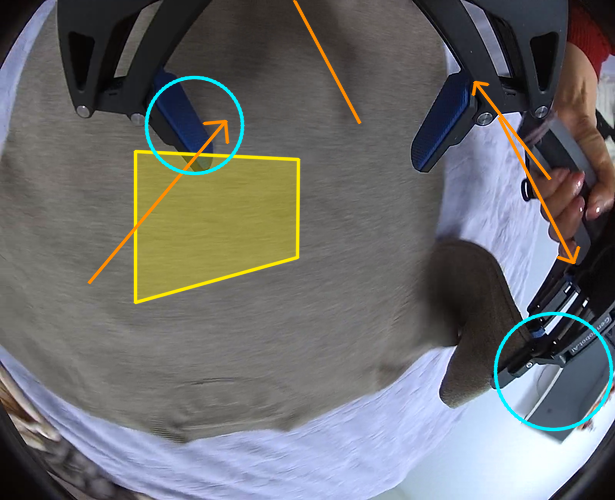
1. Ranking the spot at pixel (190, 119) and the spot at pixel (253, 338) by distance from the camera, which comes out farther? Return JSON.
{"answer": "spot at pixel (253, 338)"}
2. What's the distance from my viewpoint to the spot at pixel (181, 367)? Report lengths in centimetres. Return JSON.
{"answer_cm": 12.9}
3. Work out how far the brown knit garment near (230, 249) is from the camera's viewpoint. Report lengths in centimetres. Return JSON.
{"answer_cm": 13.0}
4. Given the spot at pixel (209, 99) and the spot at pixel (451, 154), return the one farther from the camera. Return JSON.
{"answer": "spot at pixel (451, 154)"}
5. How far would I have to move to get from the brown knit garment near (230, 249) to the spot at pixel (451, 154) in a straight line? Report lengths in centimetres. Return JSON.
{"answer_cm": 19.7}
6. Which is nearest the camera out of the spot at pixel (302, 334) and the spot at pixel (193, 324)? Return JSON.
{"answer": "spot at pixel (193, 324)"}
